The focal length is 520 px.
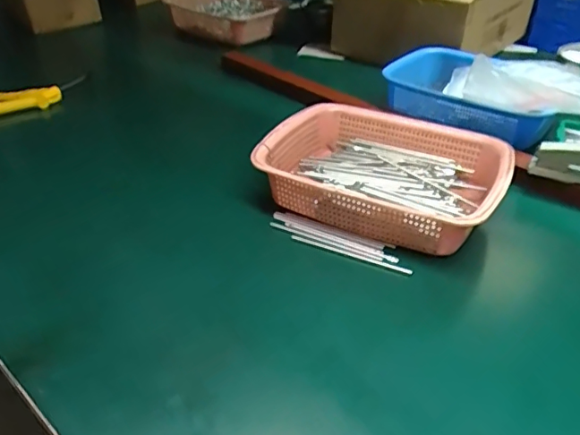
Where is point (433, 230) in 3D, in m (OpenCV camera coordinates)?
(0.157, 0.014, 0.569)

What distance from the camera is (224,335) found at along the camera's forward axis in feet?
1.620

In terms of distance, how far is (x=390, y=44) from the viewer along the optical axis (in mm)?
1122

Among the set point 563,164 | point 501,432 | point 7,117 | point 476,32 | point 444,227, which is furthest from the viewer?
point 476,32

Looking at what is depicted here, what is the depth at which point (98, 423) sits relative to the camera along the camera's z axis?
0.414 meters

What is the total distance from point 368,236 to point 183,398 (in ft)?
0.945

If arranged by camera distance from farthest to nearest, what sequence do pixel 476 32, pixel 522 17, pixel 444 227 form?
pixel 522 17 → pixel 476 32 → pixel 444 227

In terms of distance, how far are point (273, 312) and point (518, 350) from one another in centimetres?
23.7

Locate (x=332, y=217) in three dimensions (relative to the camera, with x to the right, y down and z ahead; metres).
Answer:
(0.051, 0.001, 0.624)

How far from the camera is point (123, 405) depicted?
431mm

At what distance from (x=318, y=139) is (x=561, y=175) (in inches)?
13.24

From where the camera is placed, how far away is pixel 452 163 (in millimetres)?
712

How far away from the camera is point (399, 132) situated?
755 mm

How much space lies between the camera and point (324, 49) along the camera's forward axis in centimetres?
128.4

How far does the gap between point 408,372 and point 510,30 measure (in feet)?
3.352

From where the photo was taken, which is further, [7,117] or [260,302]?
[7,117]

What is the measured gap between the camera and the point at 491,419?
43.8cm

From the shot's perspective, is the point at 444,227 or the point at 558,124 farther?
the point at 558,124

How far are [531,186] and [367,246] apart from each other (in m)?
0.281

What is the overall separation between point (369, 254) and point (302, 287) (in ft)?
0.328

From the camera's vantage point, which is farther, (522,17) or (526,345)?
(522,17)

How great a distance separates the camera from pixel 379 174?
695mm

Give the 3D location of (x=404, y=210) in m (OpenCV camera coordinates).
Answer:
(0.124, -0.007, 0.565)
